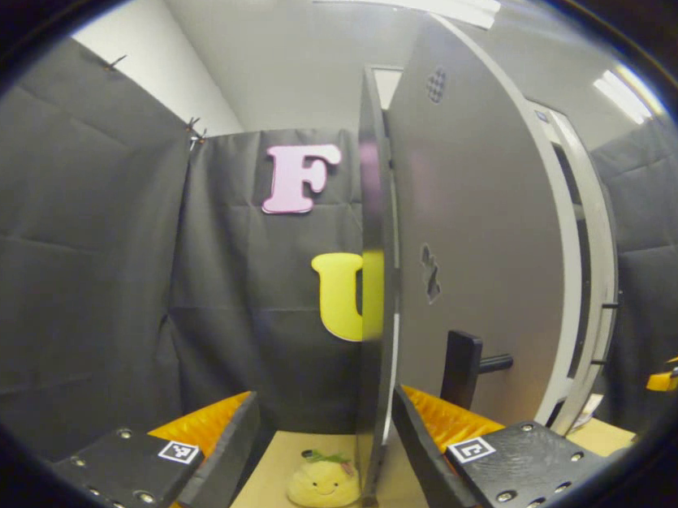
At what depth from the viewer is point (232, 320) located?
78.5 centimetres

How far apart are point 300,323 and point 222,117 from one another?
2133 mm

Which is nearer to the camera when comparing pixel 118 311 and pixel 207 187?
pixel 118 311

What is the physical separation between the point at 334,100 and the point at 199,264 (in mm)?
2111

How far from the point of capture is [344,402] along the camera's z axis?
76.1 cm

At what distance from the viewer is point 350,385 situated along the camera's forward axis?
76.7cm

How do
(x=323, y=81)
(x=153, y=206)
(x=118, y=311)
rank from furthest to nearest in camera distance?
1. (x=323, y=81)
2. (x=153, y=206)
3. (x=118, y=311)

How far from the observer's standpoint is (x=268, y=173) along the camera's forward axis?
920mm

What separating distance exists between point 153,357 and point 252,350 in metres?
0.344

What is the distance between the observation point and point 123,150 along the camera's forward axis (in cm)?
53.2

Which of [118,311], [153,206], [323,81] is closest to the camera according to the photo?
[118,311]

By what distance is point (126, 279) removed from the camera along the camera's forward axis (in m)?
0.565

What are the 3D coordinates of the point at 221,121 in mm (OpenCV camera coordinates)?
(-1003, -1333, 1817)

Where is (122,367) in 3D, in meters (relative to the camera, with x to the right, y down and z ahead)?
(-0.604, 0.355, 0.464)

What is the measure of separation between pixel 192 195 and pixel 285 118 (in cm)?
195.3

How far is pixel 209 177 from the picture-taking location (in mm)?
899

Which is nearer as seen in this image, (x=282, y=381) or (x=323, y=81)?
(x=282, y=381)

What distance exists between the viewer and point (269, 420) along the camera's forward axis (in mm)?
737

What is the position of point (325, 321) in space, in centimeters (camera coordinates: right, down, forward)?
(-4.2, 24.4, 79.3)

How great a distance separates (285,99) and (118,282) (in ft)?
7.422

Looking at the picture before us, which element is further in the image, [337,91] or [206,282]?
[337,91]

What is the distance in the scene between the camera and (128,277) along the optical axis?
577 mm

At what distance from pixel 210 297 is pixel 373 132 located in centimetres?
74.9
